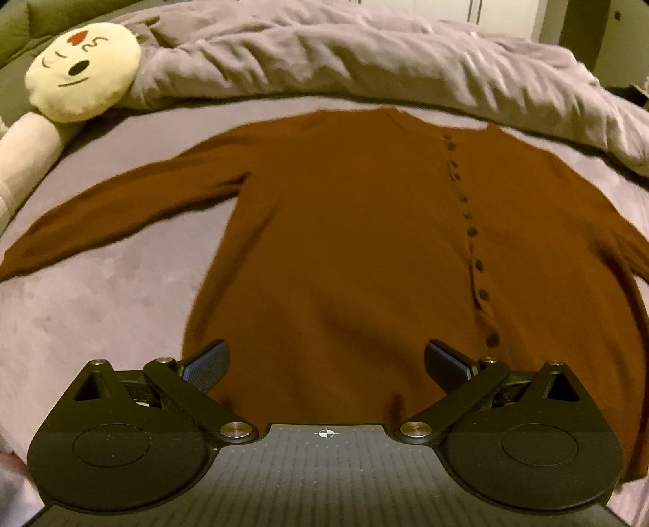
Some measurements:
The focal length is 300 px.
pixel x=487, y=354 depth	197 millimetres
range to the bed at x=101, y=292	240 millimetres
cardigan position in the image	x=345, y=243
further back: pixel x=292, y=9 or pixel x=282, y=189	Pixel x=292, y=9
